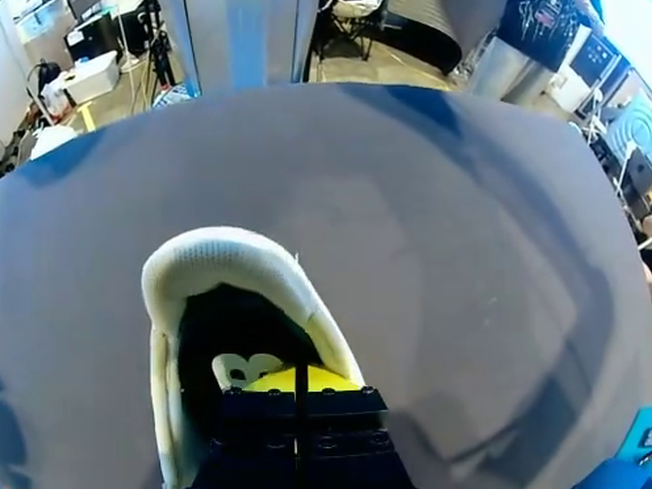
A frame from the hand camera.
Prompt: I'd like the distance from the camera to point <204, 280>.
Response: Around 0.068 m

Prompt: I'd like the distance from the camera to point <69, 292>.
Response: Around 0.149 m

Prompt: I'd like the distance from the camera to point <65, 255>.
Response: Around 0.160 m

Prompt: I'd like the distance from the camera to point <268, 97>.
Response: Around 0.264 m

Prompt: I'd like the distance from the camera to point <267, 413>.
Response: Around 0.069 m

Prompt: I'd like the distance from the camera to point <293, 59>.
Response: Around 0.564 m

